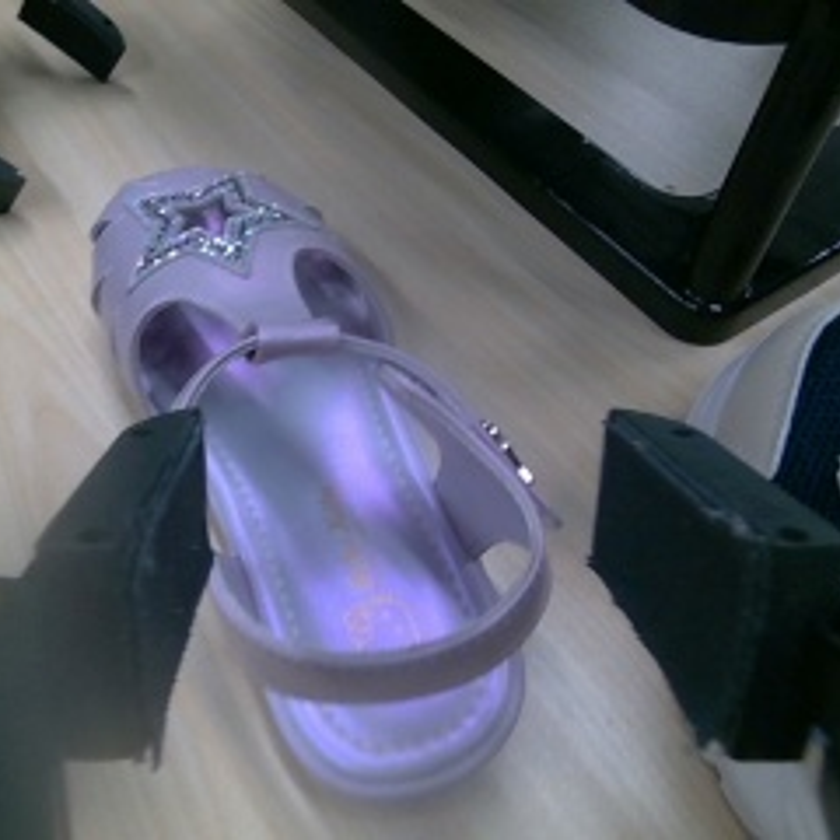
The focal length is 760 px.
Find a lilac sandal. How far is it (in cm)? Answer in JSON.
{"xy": [316, 376], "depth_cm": 16.2}
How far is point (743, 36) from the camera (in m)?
0.148
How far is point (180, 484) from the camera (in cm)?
8.5
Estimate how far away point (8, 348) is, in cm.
23.3
